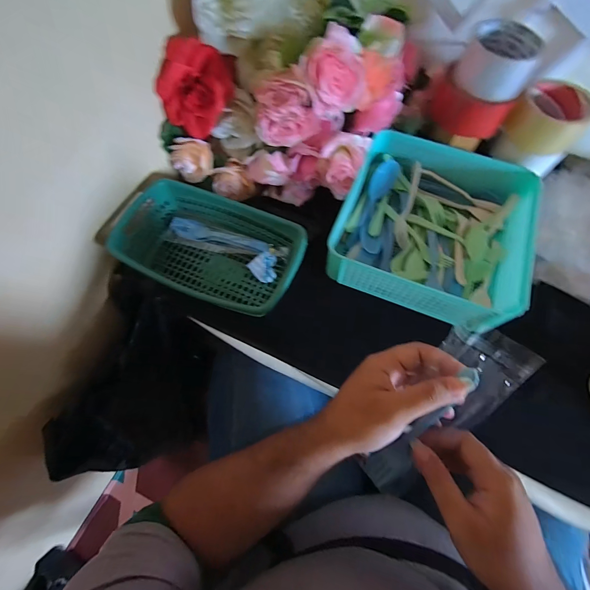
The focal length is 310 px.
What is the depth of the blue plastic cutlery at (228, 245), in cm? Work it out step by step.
Opposite edges: (165, 233), (276, 266)
Physical size: about 17.4 cm
Size in the image = sqrt((276 - 165)^2 + (266 - 233)^2) = 116 px
Distance from the camera = focal length * physical size / size in the image = 310 * 17.4 / 116 = 46.5 cm
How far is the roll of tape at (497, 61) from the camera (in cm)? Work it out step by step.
Opposite edges: (521, 24), (475, 98)
Physical size: about 11.6 cm
Size in the image = sqrt((521 - 475)^2 + (98 - 24)^2) = 87 px
Distance from the camera = focal length * physical size / size in the image = 310 * 11.6 / 87 = 41.3 cm
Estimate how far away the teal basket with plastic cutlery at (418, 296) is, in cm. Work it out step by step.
Opposite edges: (339, 211), (533, 267)
Physical size: about 29.6 cm
Size in the image = sqrt((533 - 339)^2 + (267 - 211)^2) = 202 px
Distance from the camera = focal length * physical size / size in the image = 310 * 29.6 / 202 = 45.4 cm
